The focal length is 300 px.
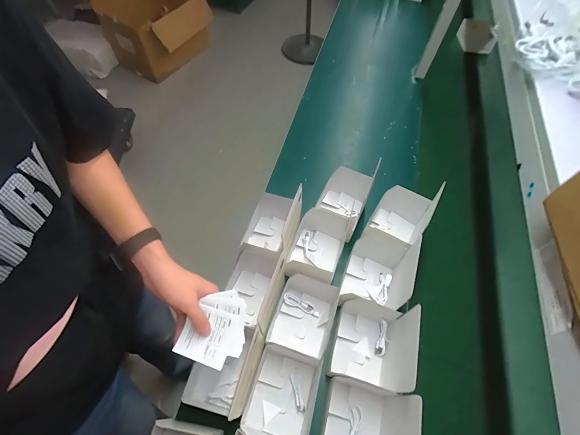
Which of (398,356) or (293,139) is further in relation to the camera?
(293,139)

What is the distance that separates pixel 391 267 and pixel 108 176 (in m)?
0.64

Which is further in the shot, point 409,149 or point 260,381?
point 409,149

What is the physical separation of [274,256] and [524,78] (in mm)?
543

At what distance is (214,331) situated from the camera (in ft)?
1.51

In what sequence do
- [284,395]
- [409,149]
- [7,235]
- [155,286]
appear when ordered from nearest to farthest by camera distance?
[7,235], [155,286], [284,395], [409,149]

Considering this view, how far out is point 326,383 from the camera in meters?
0.63

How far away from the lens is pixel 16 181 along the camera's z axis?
266 millimetres

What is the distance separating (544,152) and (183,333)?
0.76 meters

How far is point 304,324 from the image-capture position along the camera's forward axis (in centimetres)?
68.2

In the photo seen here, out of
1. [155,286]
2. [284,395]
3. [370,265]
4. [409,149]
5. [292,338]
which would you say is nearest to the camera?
[155,286]

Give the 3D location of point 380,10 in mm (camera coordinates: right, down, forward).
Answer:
(513, -1175, 1680)

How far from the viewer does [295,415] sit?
1.955 feet

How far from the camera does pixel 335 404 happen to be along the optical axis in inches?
23.49

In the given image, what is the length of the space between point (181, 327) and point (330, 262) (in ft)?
1.24

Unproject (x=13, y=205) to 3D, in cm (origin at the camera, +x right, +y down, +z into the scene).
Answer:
(-24.8, -1.1, 26.5)

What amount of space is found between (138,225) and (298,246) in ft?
1.38

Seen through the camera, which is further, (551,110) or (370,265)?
(370,265)

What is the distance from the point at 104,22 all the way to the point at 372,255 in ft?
8.68

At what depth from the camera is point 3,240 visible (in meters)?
0.26

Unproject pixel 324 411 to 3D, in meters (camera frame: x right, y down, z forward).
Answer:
(0.070, 0.395, 0.604)

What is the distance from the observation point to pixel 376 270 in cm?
75.3

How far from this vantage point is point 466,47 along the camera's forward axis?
50.70 inches
